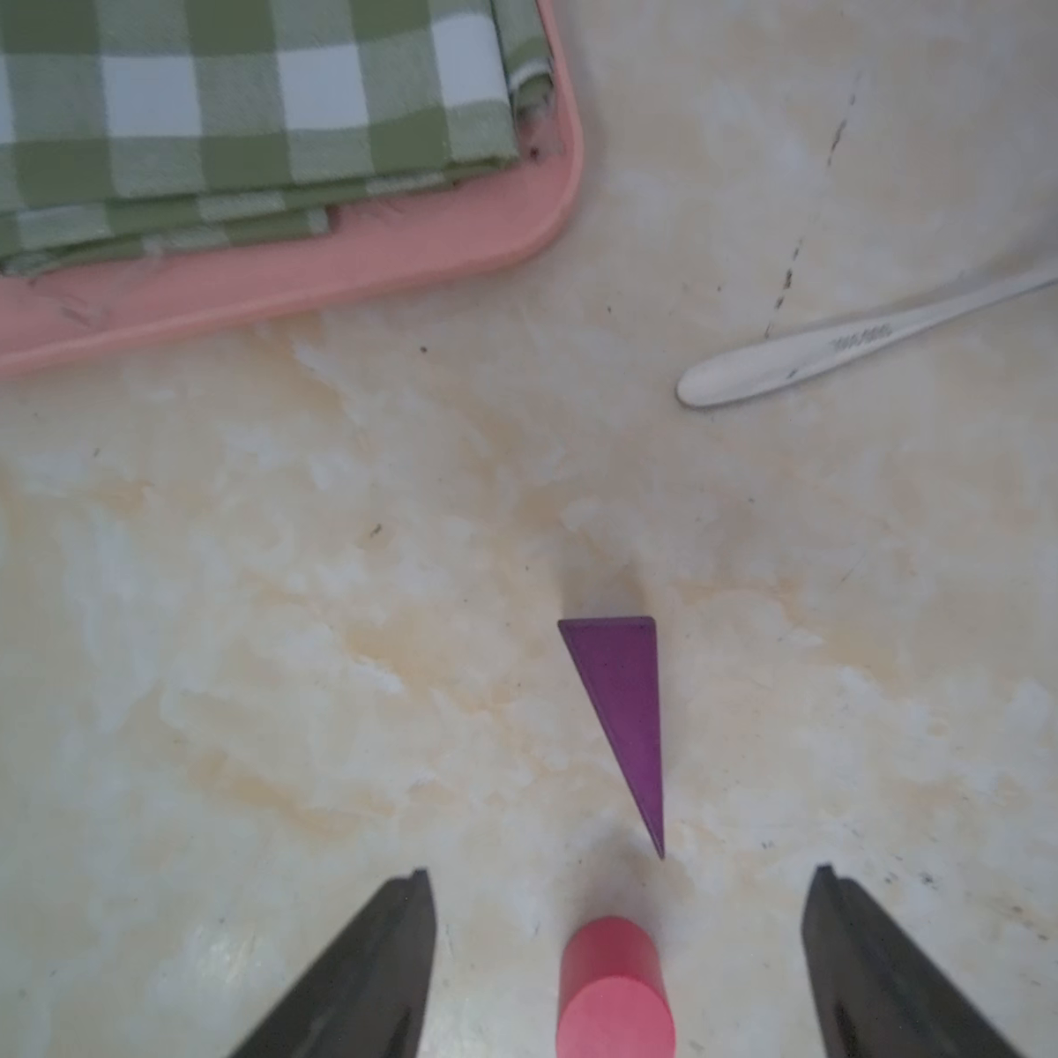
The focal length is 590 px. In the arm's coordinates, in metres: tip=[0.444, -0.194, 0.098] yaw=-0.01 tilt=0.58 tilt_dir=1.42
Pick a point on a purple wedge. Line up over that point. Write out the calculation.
Purple wedge: pixel (618, 713)
Spot straight below the gripper: (577, 770)
Offset right in the image ~ 0.009 m
Offset up in the image ~ 0.019 m
Image right, in the arm's axes = (cos(yaw), sin(yaw)) = (cos(-0.01), sin(-0.01)) = (1.000, -0.010)
Image up, in the arm's axes = (-sin(yaw), cos(yaw)) = (0.010, 1.000)
Move = offset right * image right + offset up * image up = 0.009 * (1.000, -0.010) + 0.019 * (0.010, 1.000) = (0.009, 0.019) m
New position = tip + move = (0.444, -0.194) + (0.009, 0.019) = (0.453, -0.175) m
Length of the move = sqrt(0.009**2 + 0.019**2) = 0.021 m
Lined up before moving (within 0.02 m)? 0.021 >= 0.02, so no
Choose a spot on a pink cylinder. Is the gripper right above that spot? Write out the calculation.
Pink cylinder: pixel (614, 990)
Spot straight below the gripper: (577, 770)
Offset right in the image ~ 0.007 m
Offset up in the image ~ -0.043 m
Image right, in the arm's axes = (cos(yaw), sin(yaw)) = (cos(-0.01), sin(-0.01)) = (1.000, -0.010)
Image up, in the arm's axes = (-sin(yaw), cos(yaw)) = (0.010, 1.000)
Move = offset right * image right + offset up * image up = 0.007 * (1.000, -0.010) + (-0.043) * (0.010, 1.000) = (0.007, -0.043) m
New position = tip + move = (0.444, -0.194) + (0.007, -0.043) = (0.451, -0.237) m
Length of the move = sqrt(0.007**2 + (-0.043)**2) = 0.044 m
Lined up (within 0.02 m)? 0.044 >= 0.02, so no
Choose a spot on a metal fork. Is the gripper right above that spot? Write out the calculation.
Metal fork: pixel (926, 313)
Spot straight below the gripper: (577, 770)
Offset right in the image ~ 0.112 m
Offset up in the image ~ 0.133 m
Image right, in the arm's axes = (cos(yaw), sin(yaw)) = (cos(-0.01), sin(-0.01)) = (1.000, -0.010)
Image up, in the arm's axes = (-sin(yaw), cos(yaw)) = (0.010, 1.000)
Move = offset right * image right + offset up * image up = 0.112 * (1.000, -0.010) + 0.133 * (0.010, 1.000) = (0.113, 0.132) m
New position = tip + move = (0.444, -0.194) + (0.113, 0.132) = (0.557, -0.062) m
Length of the move = sqrt(0.113**2 + 0.132**2) = 0.174 m
Lined up (within 0.02 m)? 0.174 >= 0.02, so no
